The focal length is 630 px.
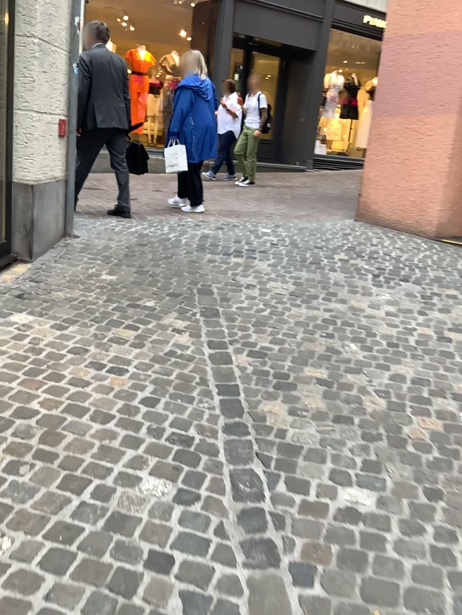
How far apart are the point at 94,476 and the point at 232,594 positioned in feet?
2.10

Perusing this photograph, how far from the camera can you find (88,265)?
4330 mm

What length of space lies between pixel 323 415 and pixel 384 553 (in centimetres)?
84

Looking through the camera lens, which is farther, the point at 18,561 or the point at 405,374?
the point at 405,374

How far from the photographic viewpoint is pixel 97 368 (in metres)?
2.88

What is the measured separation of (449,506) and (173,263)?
2920mm

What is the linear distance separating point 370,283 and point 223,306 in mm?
1201

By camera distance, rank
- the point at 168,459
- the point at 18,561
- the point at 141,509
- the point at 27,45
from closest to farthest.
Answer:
the point at 18,561
the point at 141,509
the point at 168,459
the point at 27,45

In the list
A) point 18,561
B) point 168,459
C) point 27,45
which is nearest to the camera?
point 18,561

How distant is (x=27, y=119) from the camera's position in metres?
4.04

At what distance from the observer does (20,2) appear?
3.89 meters

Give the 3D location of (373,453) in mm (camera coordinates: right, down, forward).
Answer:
(553, 568, 2439)

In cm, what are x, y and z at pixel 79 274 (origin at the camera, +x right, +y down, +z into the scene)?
(-99, -22, 413)

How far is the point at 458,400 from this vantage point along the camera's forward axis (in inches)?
114

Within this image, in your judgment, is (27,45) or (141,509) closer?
(141,509)

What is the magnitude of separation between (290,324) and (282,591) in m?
2.03

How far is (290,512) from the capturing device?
2088 mm

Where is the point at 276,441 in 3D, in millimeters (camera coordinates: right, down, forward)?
(180, 531, 2490)

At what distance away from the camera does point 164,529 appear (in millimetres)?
1935

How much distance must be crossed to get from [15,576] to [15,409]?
858mm

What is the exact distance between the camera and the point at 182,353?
125 inches

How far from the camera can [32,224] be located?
4.26 metres
